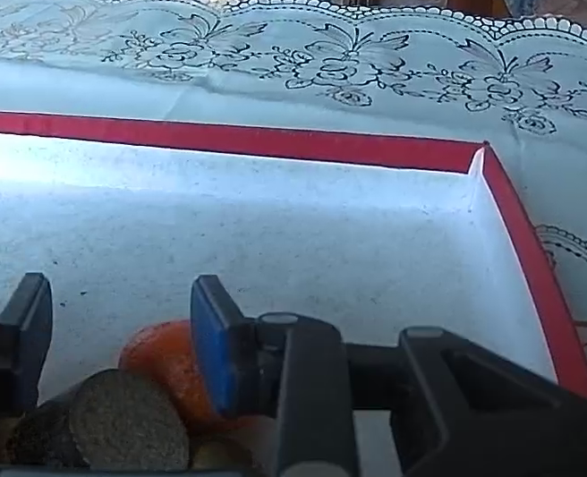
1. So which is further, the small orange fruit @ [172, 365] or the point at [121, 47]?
The point at [121, 47]
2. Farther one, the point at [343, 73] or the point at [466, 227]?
The point at [343, 73]
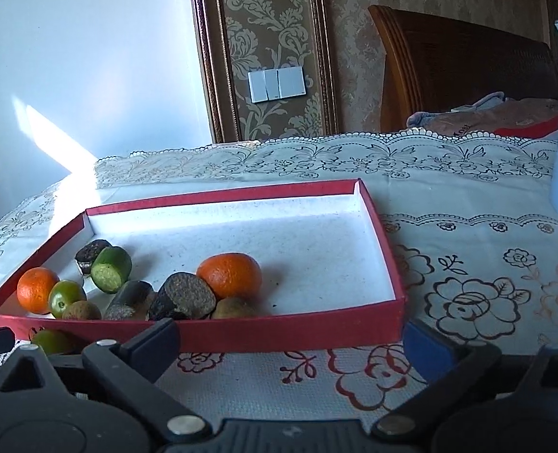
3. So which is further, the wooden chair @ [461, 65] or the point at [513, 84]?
The point at [513, 84]
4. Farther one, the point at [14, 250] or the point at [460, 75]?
The point at [460, 75]
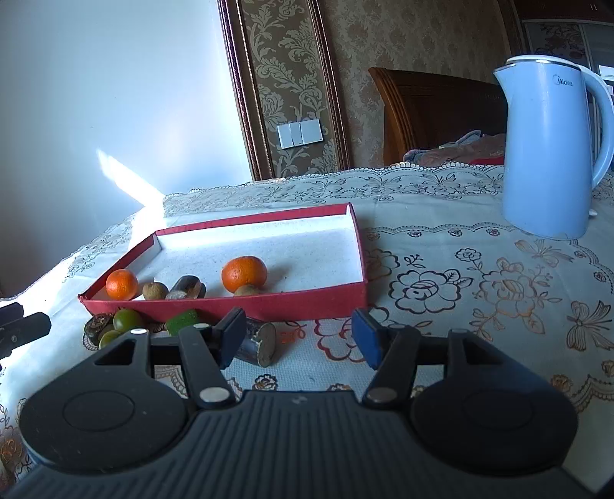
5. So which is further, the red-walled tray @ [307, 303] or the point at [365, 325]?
The red-walled tray @ [307, 303]
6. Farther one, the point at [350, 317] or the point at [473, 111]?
The point at [473, 111]
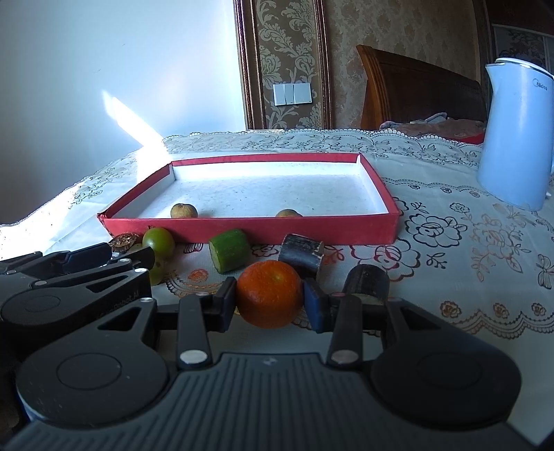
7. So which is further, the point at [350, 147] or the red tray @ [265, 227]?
The point at [350, 147]
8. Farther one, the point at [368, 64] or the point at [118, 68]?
The point at [368, 64]
